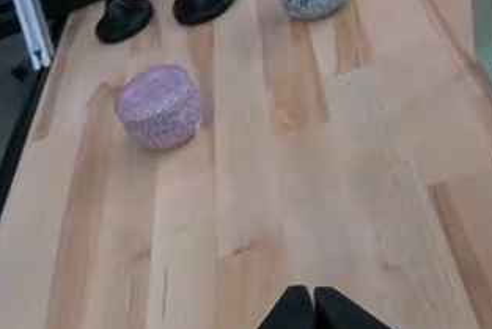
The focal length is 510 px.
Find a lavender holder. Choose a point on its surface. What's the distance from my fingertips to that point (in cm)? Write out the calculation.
Where the fingertips would meet: at (323, 314), depth ≈ 10.9 cm
Lavender holder: at (157, 103), depth ≈ 36.6 cm
Forward = object depth − fingertip depth = 36.6 − 10.9 = 25.7 cm
Right of the fingertips ≈ -9.4 cm
Down from the fingertips ≈ -10.8 cm
Straight-line distance = √(forward² + right² + down²) = √(25.7² + (-9.4)² + (-10.8)²) = 29.4 cm
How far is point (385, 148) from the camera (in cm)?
32.7
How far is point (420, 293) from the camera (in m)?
0.26
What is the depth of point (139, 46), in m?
0.51
